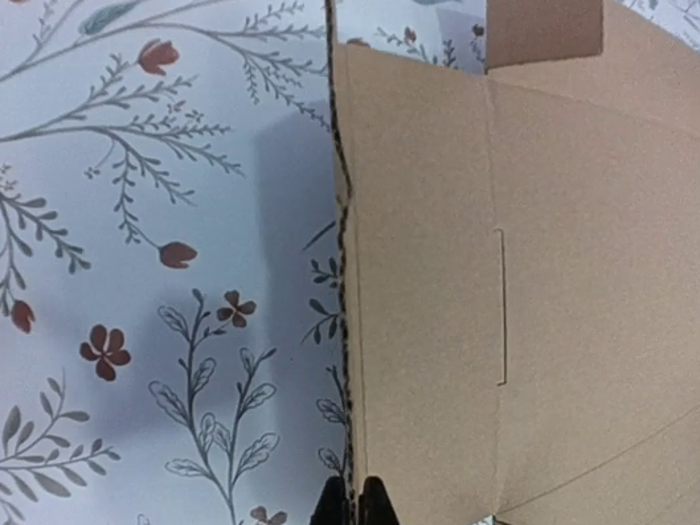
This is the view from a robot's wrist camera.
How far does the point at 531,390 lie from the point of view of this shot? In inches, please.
~6.5 in.

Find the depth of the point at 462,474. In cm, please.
~15.3 cm.

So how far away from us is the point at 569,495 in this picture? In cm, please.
~17.3 cm.

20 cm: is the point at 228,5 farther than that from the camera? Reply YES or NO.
NO.

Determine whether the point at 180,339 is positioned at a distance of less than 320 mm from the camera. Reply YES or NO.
YES.

